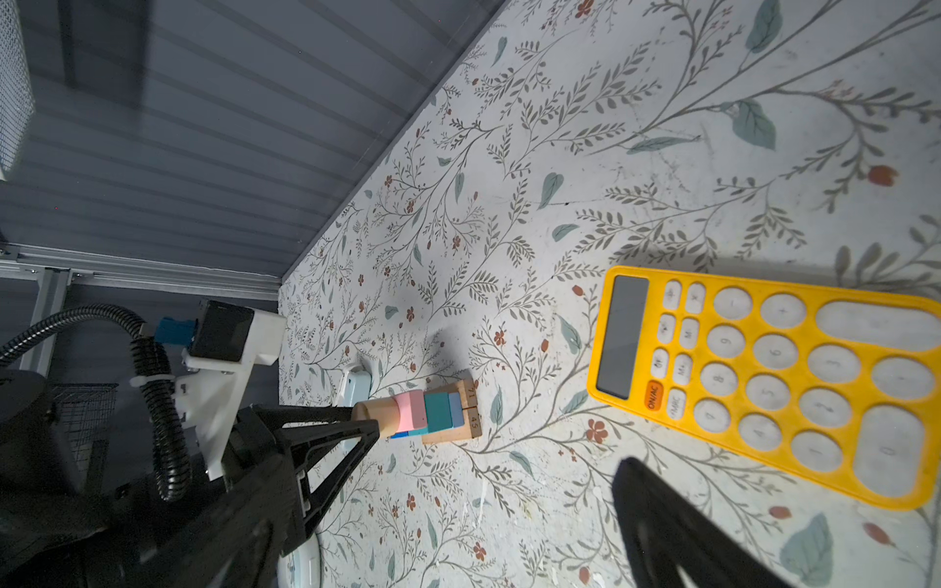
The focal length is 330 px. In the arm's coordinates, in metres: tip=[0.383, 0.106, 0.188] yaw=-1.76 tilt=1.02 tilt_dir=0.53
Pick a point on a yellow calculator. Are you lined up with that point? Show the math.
Yellow calculator: at (789, 372)
Spot straight below the gripper: (640, 416)
Gap right in the image: about 0.070 m
Gap up in the image: about 0.025 m
Image right, in the arm's axes = (cos(yaw), sin(yaw)) = (cos(-1.76), sin(-1.76)) = (-0.188, -0.982)
Image up, in the arm's axes = (-sin(yaw), cos(yaw)) = (0.982, -0.188)
Move = gap right * image right + gap up * image up = 0.070 * (-0.188, -0.982) + 0.025 * (0.982, -0.188) = (0.011, -0.073) m
New position = tip + move = (0.383, 0.106) + (0.011, -0.073) = (0.394, 0.033) m
Distance to move = sqrt(0.011^2 + (-0.073)^2) = 0.074 m
Lined up (within 0.02 m)? 0.074 >= 0.02, so no
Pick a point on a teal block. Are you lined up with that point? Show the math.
Teal block: at (436, 401)
Spot straight below the gripper: (640, 416)
Gap right in the image: about -0.158 m
Gap up in the image: about 0.002 m
Image right, in the arm's axes = (cos(yaw), sin(yaw)) = (cos(-1.76), sin(-1.76)) = (-0.188, -0.982)
Image up, in the arm's axes = (-sin(yaw), cos(yaw)) = (0.982, -0.188)
Move = gap right * image right + gap up * image up = -0.158 * (-0.188, -0.982) + 0.002 * (0.982, -0.188) = (0.032, 0.155) m
New position = tip + move = (0.383, 0.106) + (0.032, 0.155) = (0.415, 0.261) m
Distance to move = sqrt(0.032^2 + 0.155^2) = 0.158 m
Lined up (within 0.02 m)? 0.158 >= 0.02, so no
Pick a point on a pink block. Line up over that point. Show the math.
Pink block: at (413, 419)
Spot straight below the gripper: (640, 416)
Gap right in the image: about -0.155 m
Gap up in the image: about -0.009 m
Image right, in the arm's axes = (cos(yaw), sin(yaw)) = (cos(-1.76), sin(-1.76)) = (-0.188, -0.982)
Image up, in the arm's axes = (-sin(yaw), cos(yaw)) = (0.982, -0.188)
Move = gap right * image right + gap up * image up = -0.155 * (-0.188, -0.982) + (-0.009) * (0.982, -0.188) = (0.020, 0.154) m
New position = tip + move = (0.383, 0.106) + (0.020, 0.154) = (0.403, 0.260) m
Distance to move = sqrt(0.020^2 + 0.154^2) = 0.155 m
Lined up to begin with (within 0.02 m)? 0.155 >= 0.02, so no
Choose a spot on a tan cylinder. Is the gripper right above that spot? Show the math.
Tan cylinder: at (380, 409)
Spot straight below the gripper: (640, 416)
Gap right in the image: about -0.178 m
Gap up in the image: about -0.002 m
Image right, in the arm's axes = (cos(yaw), sin(yaw)) = (cos(-1.76), sin(-1.76)) = (-0.188, -0.982)
Image up, in the arm's axes = (-sin(yaw), cos(yaw)) = (0.982, -0.188)
Move = gap right * image right + gap up * image up = -0.178 * (-0.188, -0.982) + (-0.002) * (0.982, -0.188) = (0.032, 0.175) m
New position = tip + move = (0.383, 0.106) + (0.032, 0.175) = (0.415, 0.281) m
Distance to move = sqrt(0.032^2 + 0.175^2) = 0.178 m
Lined up (within 0.02 m)? 0.178 >= 0.02, so no
